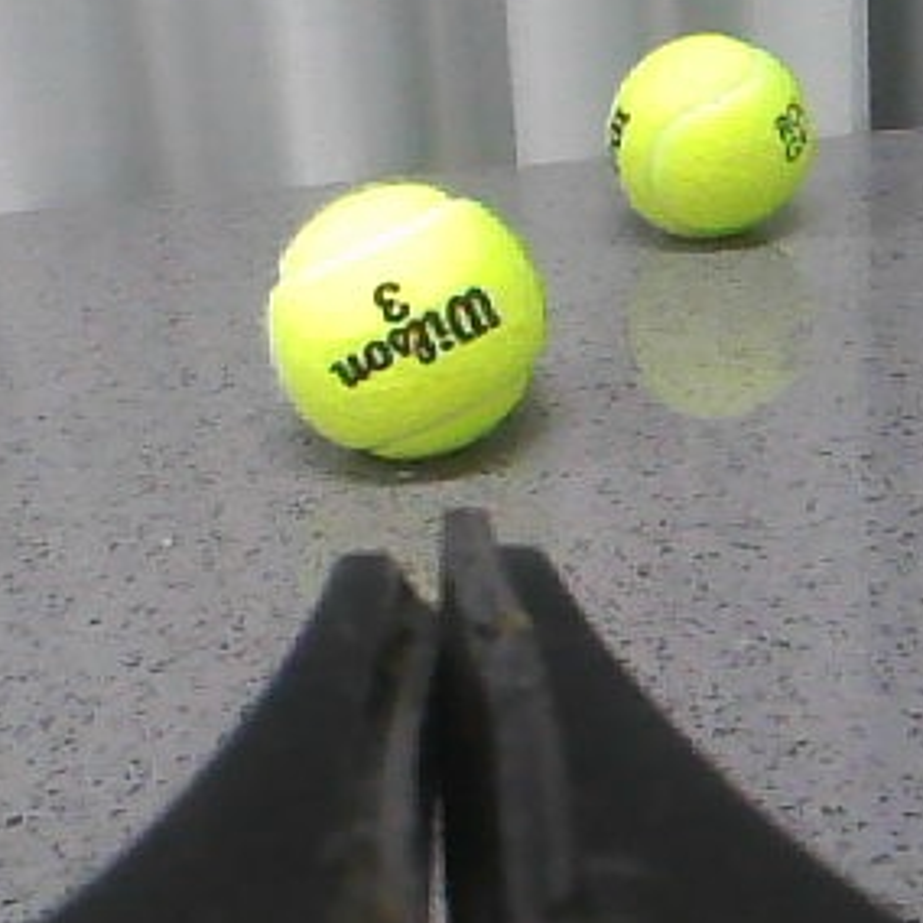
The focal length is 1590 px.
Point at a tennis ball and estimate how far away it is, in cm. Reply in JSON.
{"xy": [411, 297], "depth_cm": 36.7}
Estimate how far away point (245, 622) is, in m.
0.332
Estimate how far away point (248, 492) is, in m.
0.391
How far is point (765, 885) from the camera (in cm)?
7.3
